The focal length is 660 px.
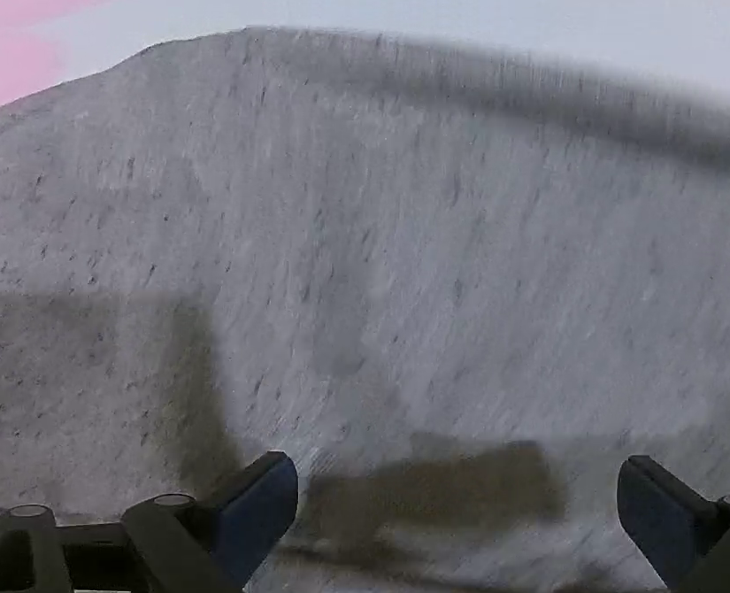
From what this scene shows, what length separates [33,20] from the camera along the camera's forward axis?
11.81 inches

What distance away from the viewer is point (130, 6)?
0.955 feet

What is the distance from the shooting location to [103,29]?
286 millimetres

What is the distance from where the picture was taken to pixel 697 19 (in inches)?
10.14

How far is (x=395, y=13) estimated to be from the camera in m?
0.268

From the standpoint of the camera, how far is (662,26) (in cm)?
25.5

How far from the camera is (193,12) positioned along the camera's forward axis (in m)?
0.283

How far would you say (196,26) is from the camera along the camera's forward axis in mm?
278

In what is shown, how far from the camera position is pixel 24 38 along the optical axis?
0.964 ft
